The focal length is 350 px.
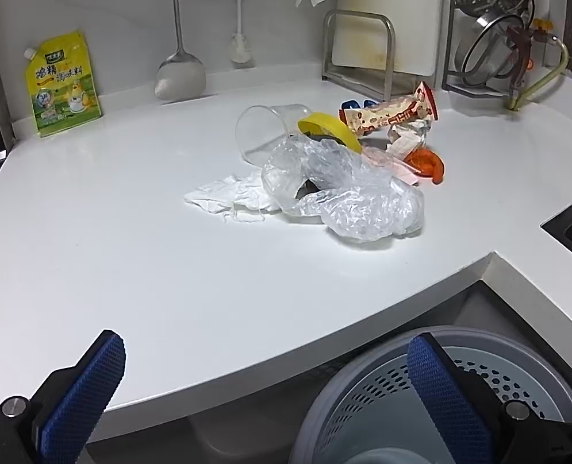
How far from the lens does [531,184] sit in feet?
1.284

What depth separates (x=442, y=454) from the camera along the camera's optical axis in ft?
1.232

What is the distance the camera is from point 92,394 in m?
0.079

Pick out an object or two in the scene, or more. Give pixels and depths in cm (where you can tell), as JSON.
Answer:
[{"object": "yellow lid", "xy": [329, 127], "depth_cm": 33.4}, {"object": "tipped clear cup", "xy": [260, 130]}, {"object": "white counter", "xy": [151, 265], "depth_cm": 25.9}, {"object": "pot-lid rack", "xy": [450, 33], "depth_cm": 52.4}, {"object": "snack wrapper", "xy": [391, 115], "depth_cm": 38.7}, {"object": "yellow pouch", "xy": [59, 83], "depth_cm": 49.5}]

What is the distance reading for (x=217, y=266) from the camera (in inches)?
10.28

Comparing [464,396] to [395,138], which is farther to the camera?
[395,138]

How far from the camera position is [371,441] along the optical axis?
0.393 m

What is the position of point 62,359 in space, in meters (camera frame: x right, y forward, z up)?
(-0.143, 0.183, -0.083)

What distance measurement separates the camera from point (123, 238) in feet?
0.933

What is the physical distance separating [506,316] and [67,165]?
559 mm

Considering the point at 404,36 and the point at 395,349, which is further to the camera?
the point at 404,36

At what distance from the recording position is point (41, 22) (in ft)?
1.412

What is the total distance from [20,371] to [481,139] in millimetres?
650

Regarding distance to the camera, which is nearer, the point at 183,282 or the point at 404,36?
the point at 183,282

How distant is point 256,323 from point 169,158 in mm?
274

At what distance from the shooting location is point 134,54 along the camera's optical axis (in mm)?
555

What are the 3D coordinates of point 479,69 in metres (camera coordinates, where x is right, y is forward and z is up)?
(0.391, 0.575, 0.323)

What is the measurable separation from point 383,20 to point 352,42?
0.120 metres
